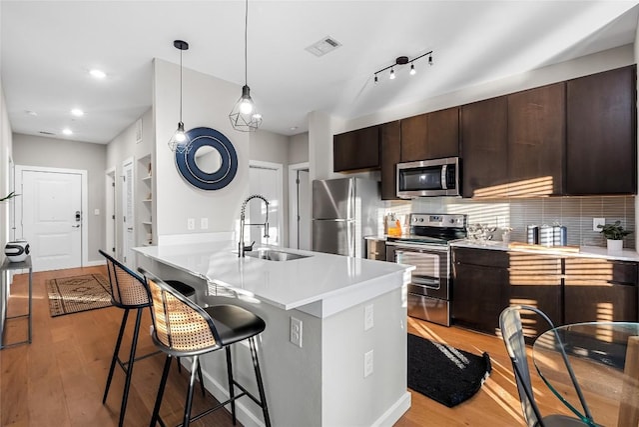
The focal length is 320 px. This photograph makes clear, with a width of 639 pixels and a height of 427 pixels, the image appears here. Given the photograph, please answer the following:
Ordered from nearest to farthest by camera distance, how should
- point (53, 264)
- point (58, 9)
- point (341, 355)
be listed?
point (341, 355), point (58, 9), point (53, 264)

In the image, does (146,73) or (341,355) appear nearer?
(341,355)

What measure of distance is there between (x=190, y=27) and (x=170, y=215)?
163 cm

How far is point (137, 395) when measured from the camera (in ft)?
6.75

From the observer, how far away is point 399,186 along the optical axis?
390 centimetres

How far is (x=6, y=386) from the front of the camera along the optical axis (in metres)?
2.17

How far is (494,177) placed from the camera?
10.5 feet

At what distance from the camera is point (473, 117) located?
131 inches

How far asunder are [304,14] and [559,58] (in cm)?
239

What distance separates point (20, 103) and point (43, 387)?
3.91 m

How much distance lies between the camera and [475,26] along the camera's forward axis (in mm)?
2438

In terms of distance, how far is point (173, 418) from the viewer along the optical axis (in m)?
1.82

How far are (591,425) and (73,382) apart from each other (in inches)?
113

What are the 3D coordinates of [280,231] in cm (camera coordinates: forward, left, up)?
(590, 73, -33)

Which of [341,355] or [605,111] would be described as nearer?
[341,355]

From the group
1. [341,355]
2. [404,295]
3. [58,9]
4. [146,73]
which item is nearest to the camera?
[341,355]

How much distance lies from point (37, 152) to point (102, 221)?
5.46ft

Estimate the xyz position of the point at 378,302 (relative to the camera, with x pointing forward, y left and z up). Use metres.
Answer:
(1.65, -0.30, -0.46)

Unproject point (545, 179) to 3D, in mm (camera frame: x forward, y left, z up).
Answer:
(2898, -2043, 307)

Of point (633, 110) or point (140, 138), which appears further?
point (140, 138)

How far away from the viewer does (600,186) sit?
8.61 ft

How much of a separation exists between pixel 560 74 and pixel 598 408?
310 centimetres

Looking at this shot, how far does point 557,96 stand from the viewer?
281cm
